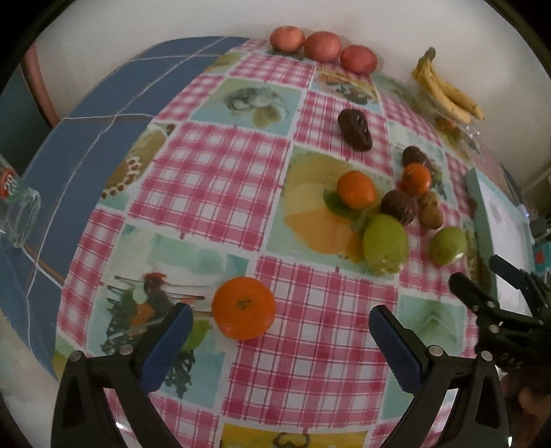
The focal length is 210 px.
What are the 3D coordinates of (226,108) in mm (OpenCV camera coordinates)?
(-61, -156, 206)

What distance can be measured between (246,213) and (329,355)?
124 millimetres

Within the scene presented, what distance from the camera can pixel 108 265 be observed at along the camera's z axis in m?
0.130

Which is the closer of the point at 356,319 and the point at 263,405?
the point at 263,405

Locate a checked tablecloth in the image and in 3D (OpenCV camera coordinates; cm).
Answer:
(220, 179), at (-5.0, -5.4, 17.1)

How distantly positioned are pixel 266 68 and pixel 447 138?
35.7 centimetres

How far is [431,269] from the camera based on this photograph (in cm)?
17.3

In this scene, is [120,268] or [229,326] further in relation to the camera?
[120,268]

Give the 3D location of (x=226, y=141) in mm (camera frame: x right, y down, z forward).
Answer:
(-52, -99, 186)

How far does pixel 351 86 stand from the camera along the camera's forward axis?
266 millimetres

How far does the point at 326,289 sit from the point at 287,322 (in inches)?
1.50

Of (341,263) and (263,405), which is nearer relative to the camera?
(263,405)

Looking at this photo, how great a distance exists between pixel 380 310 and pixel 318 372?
0.071m

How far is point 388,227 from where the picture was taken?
144mm

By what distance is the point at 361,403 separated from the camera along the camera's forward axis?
121 mm

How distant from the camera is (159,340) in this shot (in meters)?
0.069

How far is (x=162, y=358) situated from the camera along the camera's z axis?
0.067 m

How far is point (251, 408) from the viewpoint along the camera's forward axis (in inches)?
4.39

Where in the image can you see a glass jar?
[19, 214]
